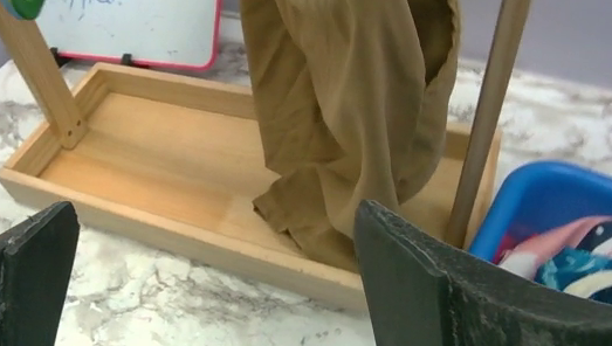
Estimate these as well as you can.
farther from viewpoint the point at (403, 230) vs the point at (507, 77):
the point at (507, 77)
farther from viewpoint the point at (11, 300) vs the point at (489, 244):
the point at (489, 244)
